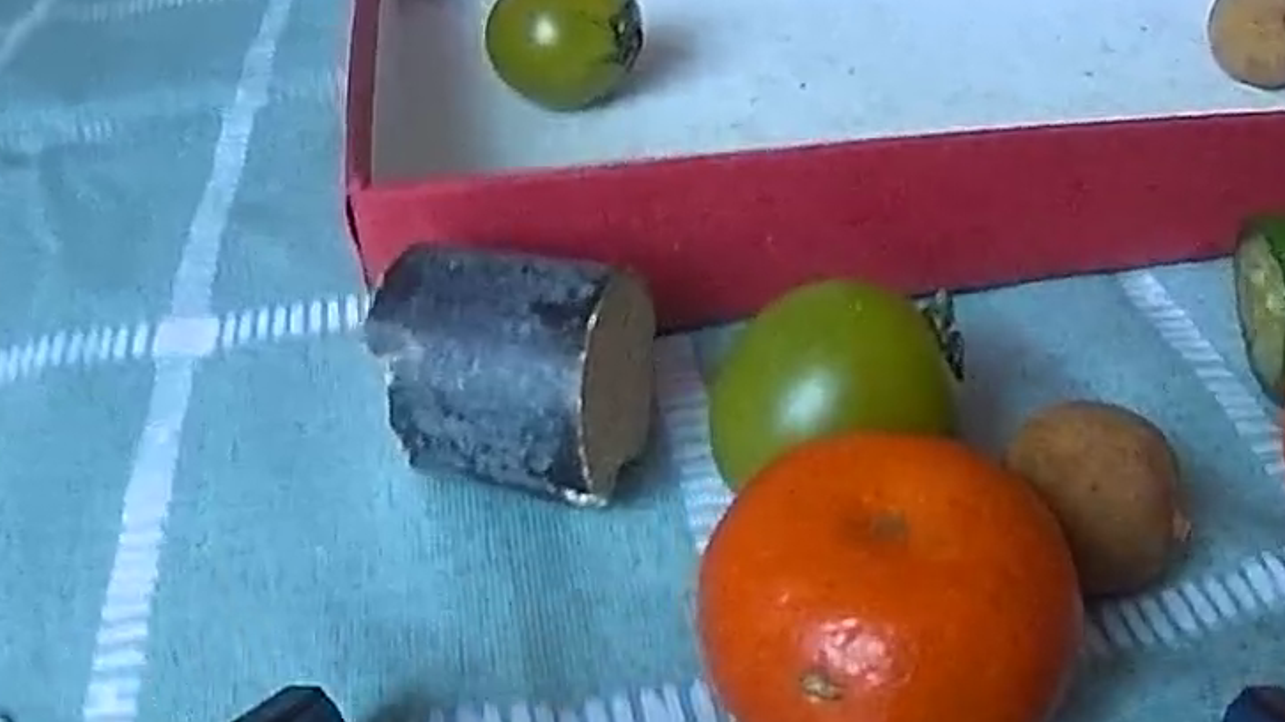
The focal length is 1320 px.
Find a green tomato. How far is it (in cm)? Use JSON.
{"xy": [838, 358], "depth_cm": 17.2}
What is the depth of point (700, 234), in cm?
21.5
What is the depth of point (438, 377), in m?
0.178
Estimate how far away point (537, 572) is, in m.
0.182
